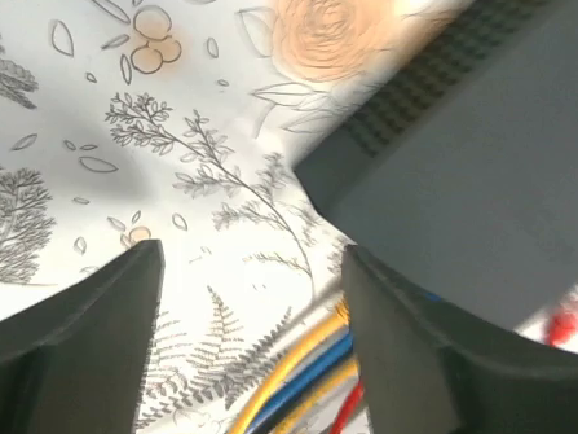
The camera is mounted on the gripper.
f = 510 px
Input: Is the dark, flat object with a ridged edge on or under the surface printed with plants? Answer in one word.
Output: On
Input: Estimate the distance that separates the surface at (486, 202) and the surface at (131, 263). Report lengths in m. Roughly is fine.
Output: Roughly 0.13 m
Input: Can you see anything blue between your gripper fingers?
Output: Yes, something blue.
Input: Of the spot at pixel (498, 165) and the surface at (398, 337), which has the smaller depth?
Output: The surface at (398, 337)
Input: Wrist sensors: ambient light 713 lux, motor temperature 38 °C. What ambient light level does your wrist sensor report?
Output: My wrist sensor reports an ambient light level of 713 lux.
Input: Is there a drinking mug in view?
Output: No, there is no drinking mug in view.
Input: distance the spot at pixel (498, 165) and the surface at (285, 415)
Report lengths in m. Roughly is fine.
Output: Roughly 0.16 m
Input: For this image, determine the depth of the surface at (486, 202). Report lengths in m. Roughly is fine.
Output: Roughly 0.18 m
